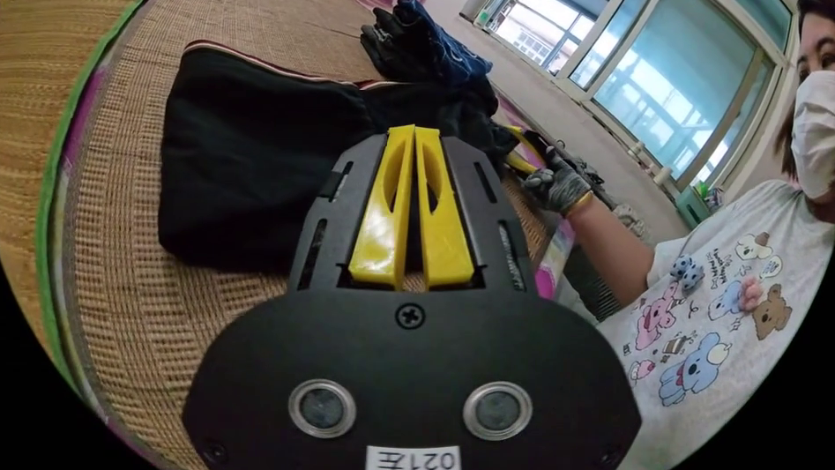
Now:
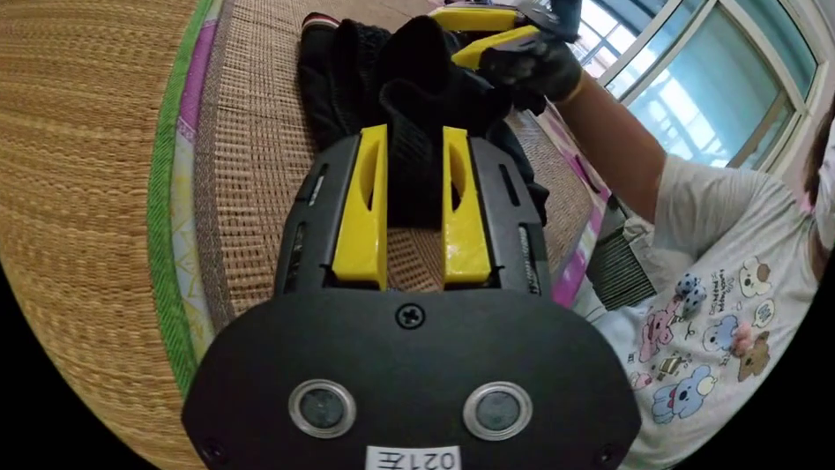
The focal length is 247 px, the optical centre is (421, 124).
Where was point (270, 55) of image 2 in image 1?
[145, 91]
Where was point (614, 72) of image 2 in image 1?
[575, 62]
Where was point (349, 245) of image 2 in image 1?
moved
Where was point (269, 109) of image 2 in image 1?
[130, 147]
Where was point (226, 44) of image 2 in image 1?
[108, 86]
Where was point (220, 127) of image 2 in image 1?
[87, 166]
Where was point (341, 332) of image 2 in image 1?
on the gripper
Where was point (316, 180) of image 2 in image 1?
on the gripper
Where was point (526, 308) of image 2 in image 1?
on the gripper
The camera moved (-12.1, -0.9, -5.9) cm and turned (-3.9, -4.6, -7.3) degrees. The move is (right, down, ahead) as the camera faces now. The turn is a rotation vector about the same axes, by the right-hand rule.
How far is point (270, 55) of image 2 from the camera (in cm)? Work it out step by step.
In image 1: (145, 91)
Lens distortion: too large to triangulate
Depth ≈ 25.7 cm
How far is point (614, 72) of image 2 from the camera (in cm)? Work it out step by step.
In image 1: (575, 62)
Lens distortion: too large to triangulate
Depth ≈ 124.7 cm
